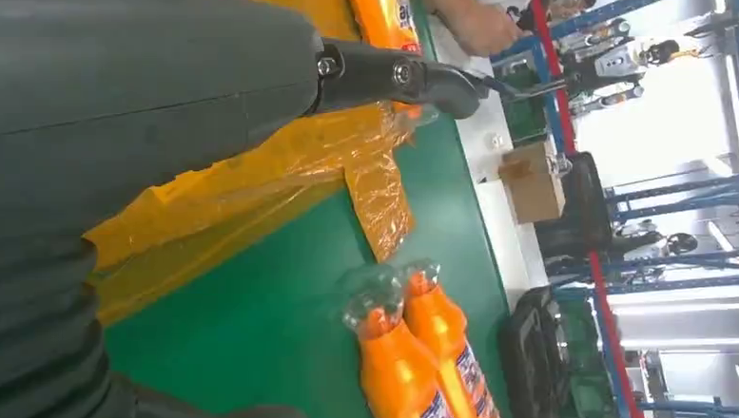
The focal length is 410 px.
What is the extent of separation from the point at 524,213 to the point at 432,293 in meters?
0.733

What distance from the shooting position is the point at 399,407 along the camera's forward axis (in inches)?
14.45

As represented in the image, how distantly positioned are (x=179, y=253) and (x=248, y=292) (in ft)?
0.215

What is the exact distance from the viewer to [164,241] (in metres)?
0.264

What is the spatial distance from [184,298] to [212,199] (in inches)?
2.85

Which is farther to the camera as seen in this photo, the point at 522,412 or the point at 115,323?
the point at 522,412

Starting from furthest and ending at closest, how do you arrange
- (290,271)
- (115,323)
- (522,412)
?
(522,412) > (290,271) > (115,323)

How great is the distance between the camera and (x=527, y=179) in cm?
108.3

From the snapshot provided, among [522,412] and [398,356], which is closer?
[398,356]

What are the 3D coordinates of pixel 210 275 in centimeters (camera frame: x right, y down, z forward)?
(-11.2, 4.7, 29.0)

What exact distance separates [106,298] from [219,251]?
82 millimetres

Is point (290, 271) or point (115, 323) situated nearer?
point (115, 323)

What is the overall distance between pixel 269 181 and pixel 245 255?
0.225 ft

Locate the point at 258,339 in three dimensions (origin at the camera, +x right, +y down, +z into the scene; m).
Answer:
(-0.085, 0.101, 0.316)

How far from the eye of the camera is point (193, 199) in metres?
0.286

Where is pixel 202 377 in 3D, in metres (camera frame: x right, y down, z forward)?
(-0.109, 0.111, 0.269)

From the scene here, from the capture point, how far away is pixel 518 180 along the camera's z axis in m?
1.089

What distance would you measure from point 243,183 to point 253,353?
0.132m

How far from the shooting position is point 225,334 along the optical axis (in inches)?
11.49

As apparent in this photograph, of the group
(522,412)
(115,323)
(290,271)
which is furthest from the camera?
(522,412)

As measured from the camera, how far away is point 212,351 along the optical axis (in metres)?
0.280

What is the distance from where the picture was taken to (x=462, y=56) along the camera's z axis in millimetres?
981

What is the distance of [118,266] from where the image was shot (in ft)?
0.780
